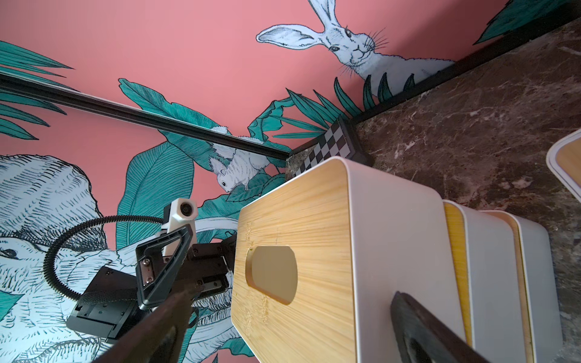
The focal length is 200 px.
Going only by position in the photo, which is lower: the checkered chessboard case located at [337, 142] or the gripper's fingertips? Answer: the gripper's fingertips
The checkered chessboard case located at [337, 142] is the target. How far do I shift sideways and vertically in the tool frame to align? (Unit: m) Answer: 0.119 to the right and 0.045 down
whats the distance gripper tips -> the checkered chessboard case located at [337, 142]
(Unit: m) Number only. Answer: 0.446
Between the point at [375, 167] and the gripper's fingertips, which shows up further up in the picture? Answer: the point at [375, 167]
